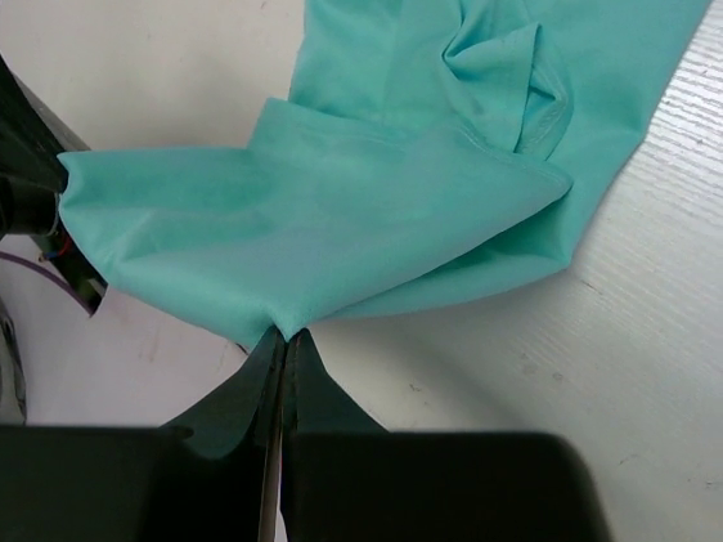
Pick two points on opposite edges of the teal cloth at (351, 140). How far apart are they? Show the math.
Actual span: about 29.8 cm
Opposite edges: (62, 198), (670, 77)
Apparent span = sqrt((670 - 62)^2 + (198 - 77)^2) = 620 px
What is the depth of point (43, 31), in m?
0.580
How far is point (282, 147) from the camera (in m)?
0.344
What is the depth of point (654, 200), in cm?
24.0
